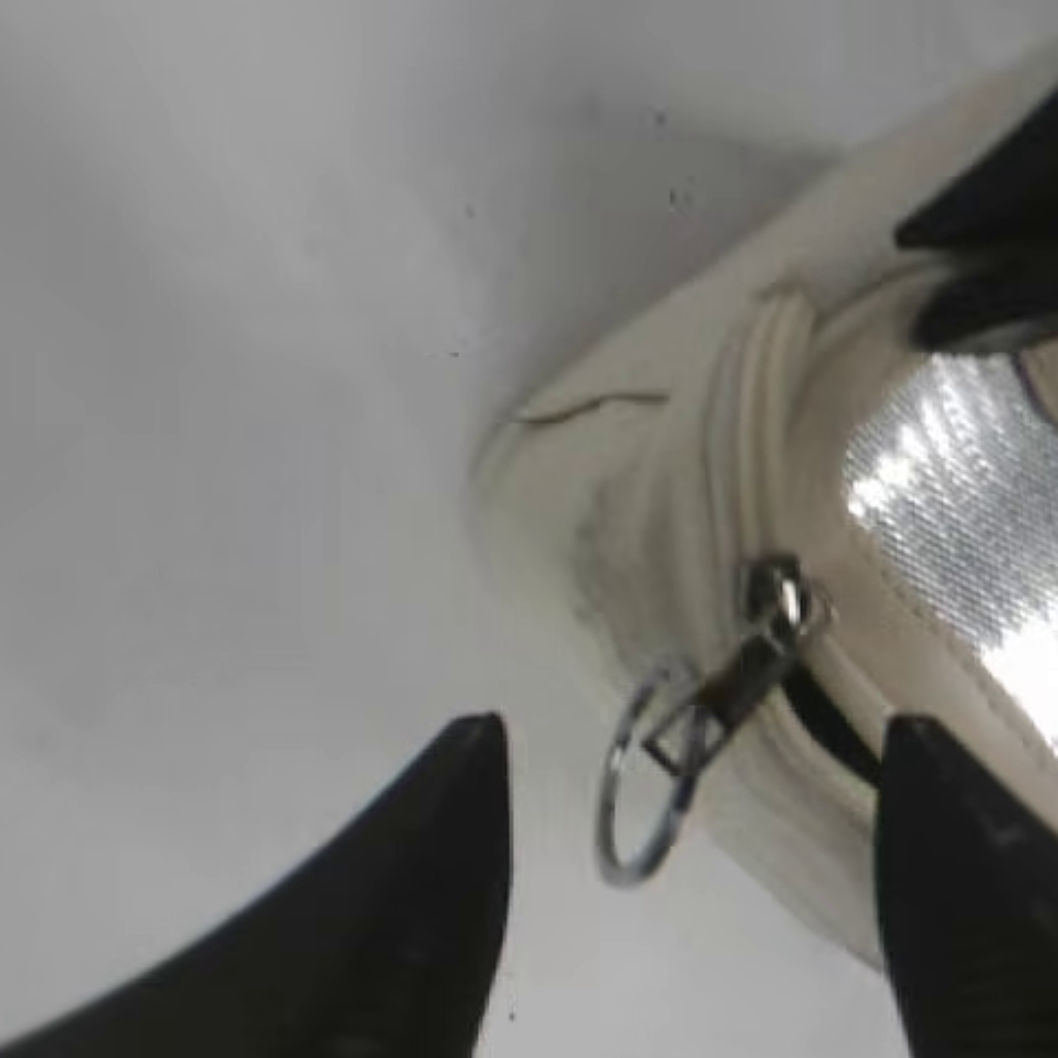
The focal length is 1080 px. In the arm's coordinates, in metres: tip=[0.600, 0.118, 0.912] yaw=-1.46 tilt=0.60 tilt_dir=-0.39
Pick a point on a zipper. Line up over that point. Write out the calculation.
Zipper: pixel (739, 474)
Where the gripper would land: (494, 727)
Error right in the image ≈ 0.005 m
Error up in the image ≈ 0.038 m
Image right, in the arm's axes = (cos(yaw), sin(yaw)) = (cos(-1.46), sin(-1.46)) = (0.111, -0.994)
Image up, in the arm's axes = (-sin(yaw), cos(yaw)) = (0.994, 0.111)
Move = error right * image right + error up * image up = 0.005 * (0.111, -0.994) + 0.038 * (0.994, 0.111) = (0.038, -0.001) m
New position = tip + move = (0.600, 0.118) + (0.038, -0.001) = (0.638, 0.117) m
Distance to move = sqrt(0.038^2 + (-0.001)^2) = 0.038 m
Lined up before moving (within 0.02 m)? 0.038 >= 0.02, so no
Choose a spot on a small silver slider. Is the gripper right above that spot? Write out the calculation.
Small silver slider: pixel (776, 607)
Where the gripper would land: (494, 727)
Error right in the image ≈ 0.010 m
Error up in the image ≈ 0.022 m
Image right, in the arm's axes = (cos(yaw), sin(yaw)) = (cos(-1.46), sin(-1.46)) = (0.111, -0.994)
Image up, in the arm's axes = (-sin(yaw), cos(yaw)) = (0.994, 0.111)
Move = error right * image right + error up * image up = 0.010 * (0.111, -0.994) + 0.022 * (0.994, 0.111) = (0.023, -0.007) m
New position = tip + move = (0.600, 0.118) + (0.023, -0.007) = (0.623, 0.111) m
Distance to move = sqrt(0.023^2 + (-0.007)^2) = 0.024 m
Lined up (within 0.02 m)? 0.024 >= 0.02, so no
